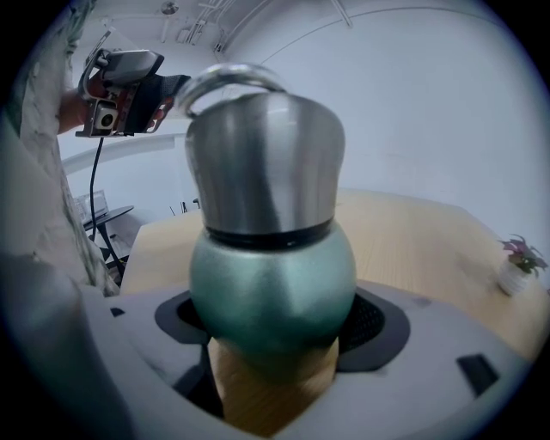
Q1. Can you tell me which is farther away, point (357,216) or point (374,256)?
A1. Point (357,216) is further away.

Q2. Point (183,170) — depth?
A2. About 1492 mm.

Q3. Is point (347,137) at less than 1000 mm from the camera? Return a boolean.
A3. True

